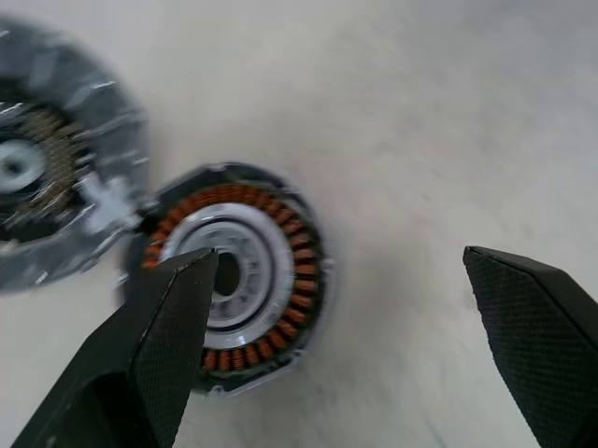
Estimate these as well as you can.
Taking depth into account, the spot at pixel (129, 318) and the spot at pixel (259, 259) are 8.0 cm apart.
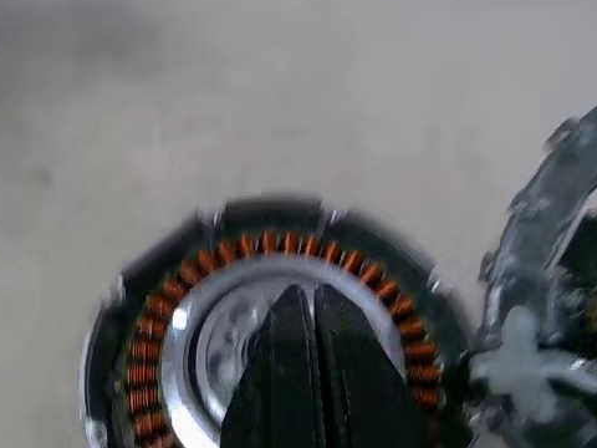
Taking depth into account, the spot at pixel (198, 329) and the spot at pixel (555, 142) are 8.6 cm apart.
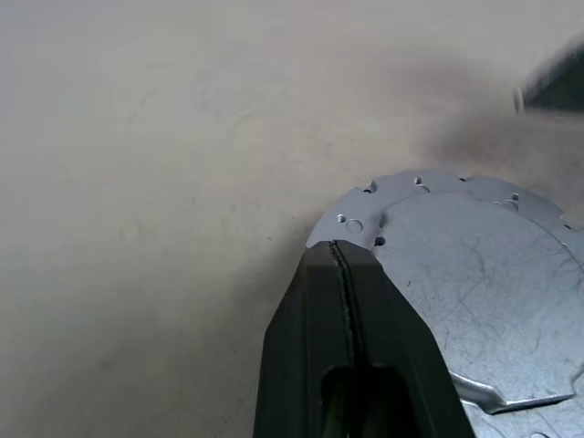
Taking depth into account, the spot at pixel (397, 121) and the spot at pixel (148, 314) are 16.7 cm apart.
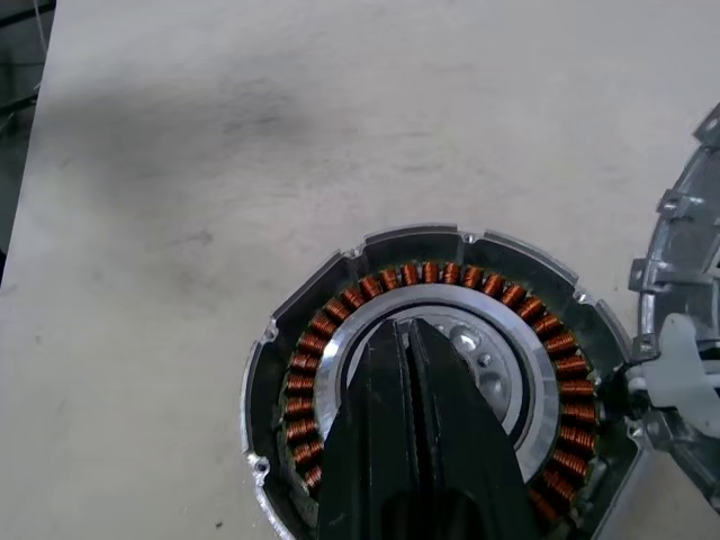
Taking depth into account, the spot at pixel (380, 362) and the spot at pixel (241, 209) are 13.7 cm apart.
